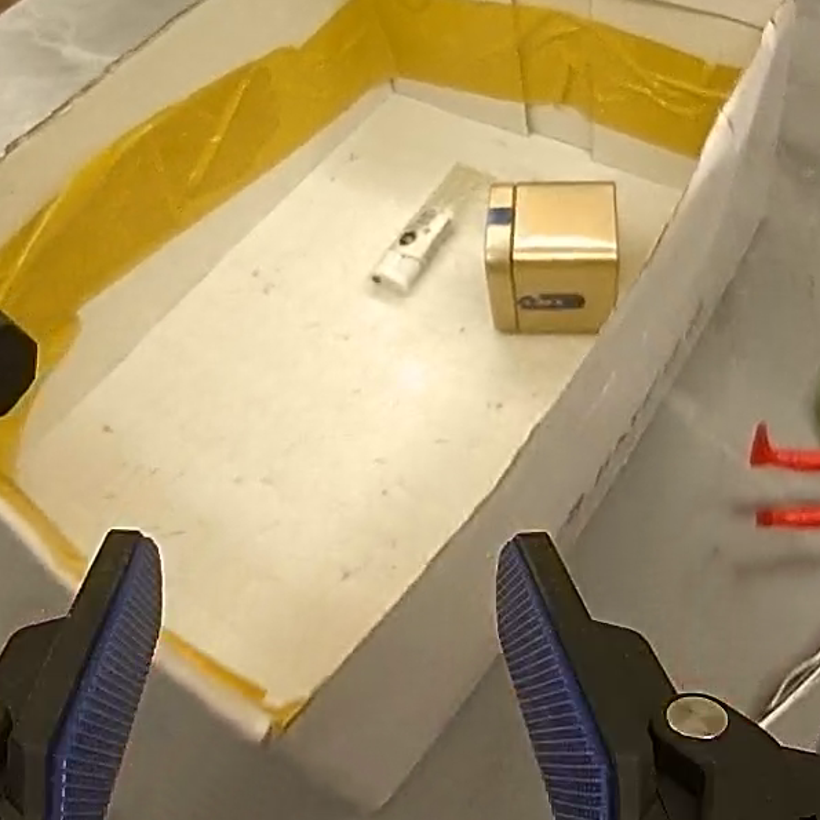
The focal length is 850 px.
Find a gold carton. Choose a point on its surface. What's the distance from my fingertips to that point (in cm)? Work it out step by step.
Where the fingertips would meet: pixel (327, 565), depth ≈ 12.9 cm
Gold carton: pixel (549, 236), depth ≈ 31.5 cm
Ahead = object depth − fingertip depth = 31.5 − 12.9 = 18.6 cm
Right of the fingertips ≈ 8.6 cm
Down from the fingertips ≈ -7.3 cm
Total distance = √(ahead² + right² + down²) = √(18.6² + 8.6² + (-7.3)²) = 21.8 cm
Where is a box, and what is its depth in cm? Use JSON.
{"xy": [327, 448], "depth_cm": 33.7}
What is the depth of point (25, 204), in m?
0.322
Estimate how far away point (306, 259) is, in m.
0.406
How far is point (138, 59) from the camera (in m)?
0.334
